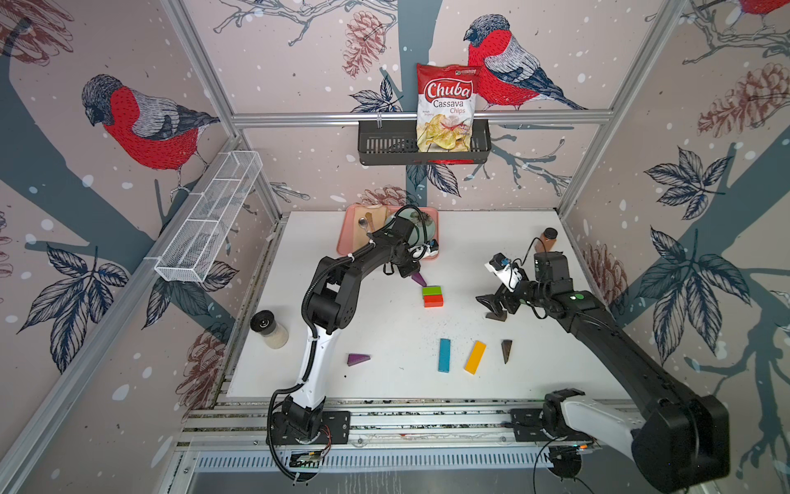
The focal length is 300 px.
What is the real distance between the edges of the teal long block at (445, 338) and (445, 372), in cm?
9.4
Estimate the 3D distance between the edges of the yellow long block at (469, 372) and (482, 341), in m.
0.097
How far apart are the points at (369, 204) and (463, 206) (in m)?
0.396
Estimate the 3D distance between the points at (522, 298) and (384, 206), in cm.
70.0
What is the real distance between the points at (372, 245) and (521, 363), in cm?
54.3
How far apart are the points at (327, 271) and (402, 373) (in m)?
0.418
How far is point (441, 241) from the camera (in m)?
1.123
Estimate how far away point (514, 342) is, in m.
0.880
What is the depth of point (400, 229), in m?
0.857
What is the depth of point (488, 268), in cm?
72.7
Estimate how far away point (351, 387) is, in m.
0.825
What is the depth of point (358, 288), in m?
0.612
